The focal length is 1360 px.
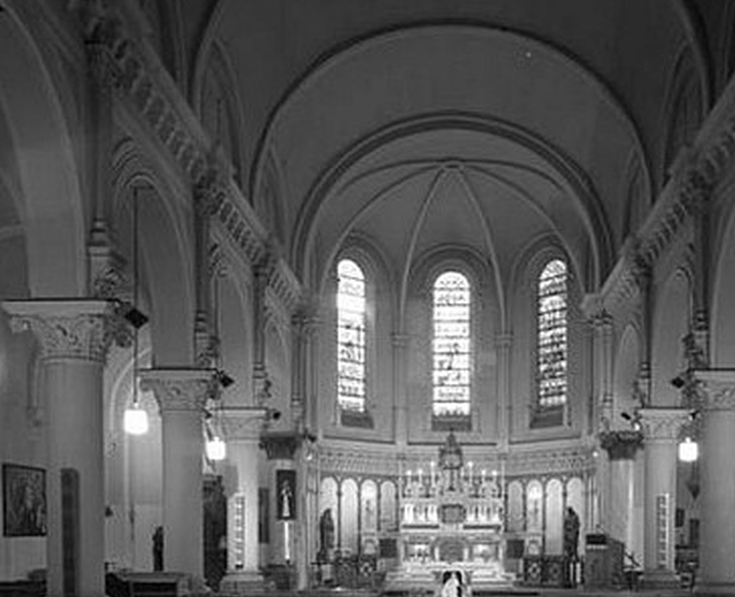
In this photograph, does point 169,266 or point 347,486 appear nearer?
point 169,266

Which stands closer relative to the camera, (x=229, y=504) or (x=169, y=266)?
(x=169, y=266)

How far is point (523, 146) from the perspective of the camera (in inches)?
1359

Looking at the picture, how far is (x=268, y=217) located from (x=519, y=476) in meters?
15.1

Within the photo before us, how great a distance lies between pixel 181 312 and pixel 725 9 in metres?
9.85

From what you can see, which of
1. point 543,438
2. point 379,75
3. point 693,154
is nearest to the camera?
point 693,154

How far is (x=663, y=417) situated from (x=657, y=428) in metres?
0.35

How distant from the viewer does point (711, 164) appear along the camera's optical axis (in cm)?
2110

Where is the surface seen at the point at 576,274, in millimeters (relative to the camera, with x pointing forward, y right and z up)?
(39749, 6147, 717)

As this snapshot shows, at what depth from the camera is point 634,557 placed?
101 feet

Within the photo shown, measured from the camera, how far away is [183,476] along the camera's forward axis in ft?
73.0

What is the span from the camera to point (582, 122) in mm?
32337

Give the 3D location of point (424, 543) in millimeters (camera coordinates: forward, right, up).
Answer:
(35527, 1487, -6418)

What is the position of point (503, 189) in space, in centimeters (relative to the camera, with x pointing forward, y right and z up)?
(4167, 418, 337)

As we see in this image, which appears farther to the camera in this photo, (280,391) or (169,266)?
(280,391)

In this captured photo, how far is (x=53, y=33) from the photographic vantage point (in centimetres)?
1484

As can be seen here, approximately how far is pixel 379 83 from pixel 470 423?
52.9 feet

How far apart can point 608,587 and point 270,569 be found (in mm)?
7864

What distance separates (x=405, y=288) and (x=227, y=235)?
1940cm

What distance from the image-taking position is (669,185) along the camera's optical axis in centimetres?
2426

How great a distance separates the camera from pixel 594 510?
3673 cm

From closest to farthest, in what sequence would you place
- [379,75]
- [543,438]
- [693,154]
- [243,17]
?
[693,154], [243,17], [379,75], [543,438]

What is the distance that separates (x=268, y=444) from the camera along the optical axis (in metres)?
33.2
